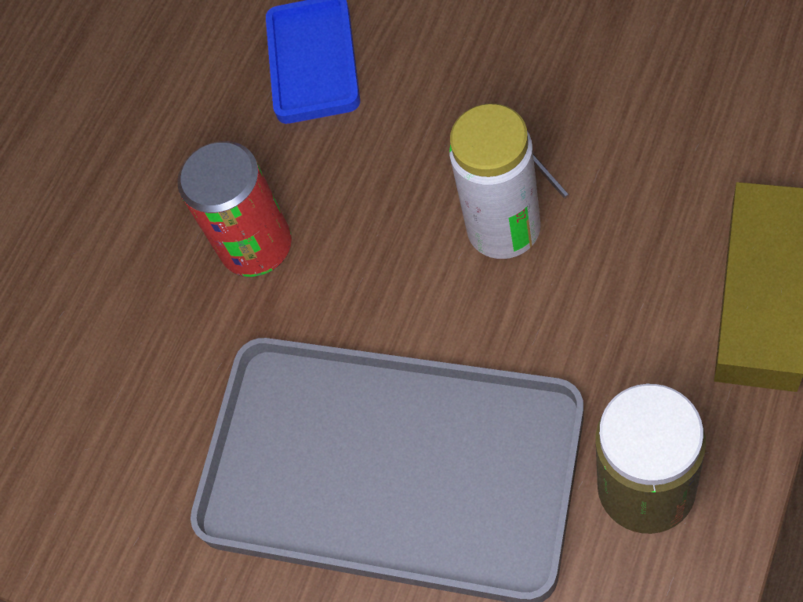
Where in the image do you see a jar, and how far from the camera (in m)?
[649,458], 0.809 m

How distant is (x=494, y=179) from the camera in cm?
92.1

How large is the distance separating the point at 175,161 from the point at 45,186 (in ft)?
0.41

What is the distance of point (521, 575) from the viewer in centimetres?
91.9

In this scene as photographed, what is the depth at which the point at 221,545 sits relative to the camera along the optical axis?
0.95m

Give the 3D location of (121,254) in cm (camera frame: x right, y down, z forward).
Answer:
(-25.0, -4.2, 109.9)

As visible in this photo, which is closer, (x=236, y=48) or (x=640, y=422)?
(x=640, y=422)

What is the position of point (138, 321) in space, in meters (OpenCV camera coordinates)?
(-0.228, 0.018, 1.066)

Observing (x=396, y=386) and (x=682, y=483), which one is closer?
(x=682, y=483)

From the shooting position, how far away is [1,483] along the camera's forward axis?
3.349ft

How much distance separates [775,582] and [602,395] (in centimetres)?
74.2

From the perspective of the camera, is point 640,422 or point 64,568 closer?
point 640,422

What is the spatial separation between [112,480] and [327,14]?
0.48m

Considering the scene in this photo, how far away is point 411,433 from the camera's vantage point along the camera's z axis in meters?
0.98

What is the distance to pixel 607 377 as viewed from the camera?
3.210ft

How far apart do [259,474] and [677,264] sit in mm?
382

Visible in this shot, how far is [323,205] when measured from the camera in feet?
3.57

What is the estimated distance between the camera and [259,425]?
3.293 feet
